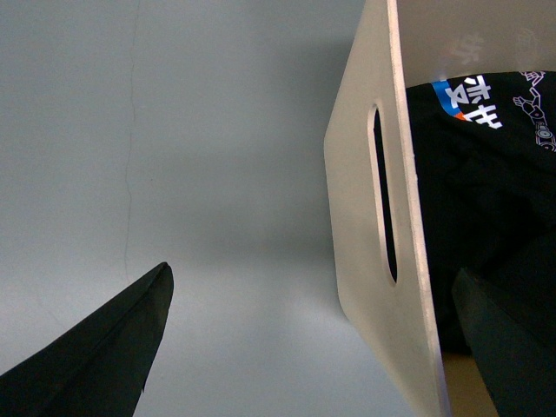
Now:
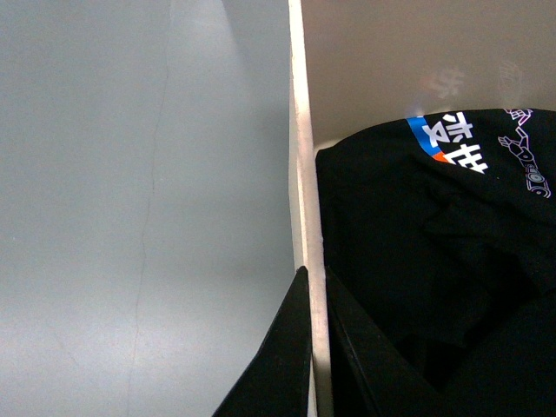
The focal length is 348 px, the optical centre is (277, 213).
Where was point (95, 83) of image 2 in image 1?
out of view
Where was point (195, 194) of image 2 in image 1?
[194, 98]
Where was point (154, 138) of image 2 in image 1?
[136, 29]
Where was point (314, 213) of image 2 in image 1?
moved
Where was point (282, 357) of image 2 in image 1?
on the gripper
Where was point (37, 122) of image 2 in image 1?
out of view
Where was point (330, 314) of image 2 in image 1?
on the gripper
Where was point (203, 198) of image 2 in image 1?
[203, 103]
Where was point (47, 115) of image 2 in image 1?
out of view
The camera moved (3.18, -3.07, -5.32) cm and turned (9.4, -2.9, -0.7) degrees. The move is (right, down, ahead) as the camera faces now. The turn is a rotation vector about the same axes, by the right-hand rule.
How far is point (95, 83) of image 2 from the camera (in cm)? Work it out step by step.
Same point in image 1: out of view, so can't triangulate
Depth by eye ≈ 42.8 cm
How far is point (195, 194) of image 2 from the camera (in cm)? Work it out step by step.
Same point in image 1: (194, 98)
Lens distortion: small
Without the rotation = (194, 98) rotated by (-9.4, 2.9, 0.7) degrees = (216, 159)
Shift in y = 159 - 194 = -35 px
Pixels from centre = 159 - 213 = -54 px
Depth = (focal length · move down - pixels from centre · move ahead) / shift = (348 · (-3.07) - (-54) · (-5.32)) / (-35) = (-1068.36 - 287.28) / (-35) = -1355.64 / (-35) = 38.7 cm
